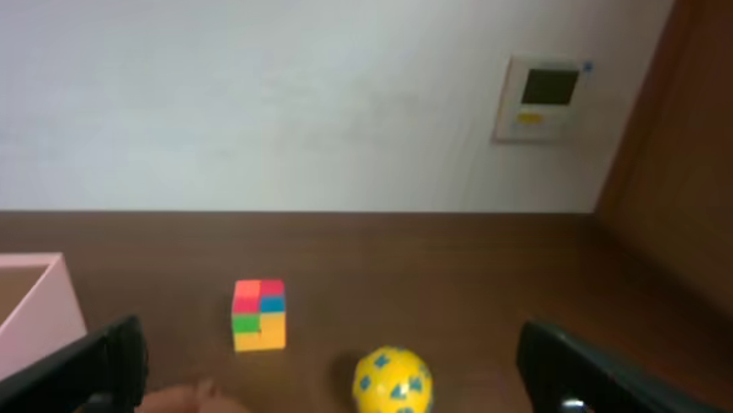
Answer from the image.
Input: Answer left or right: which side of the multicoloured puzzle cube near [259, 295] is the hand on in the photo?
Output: right
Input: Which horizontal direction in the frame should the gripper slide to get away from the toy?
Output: left
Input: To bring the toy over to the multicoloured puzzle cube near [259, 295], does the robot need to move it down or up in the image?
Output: up
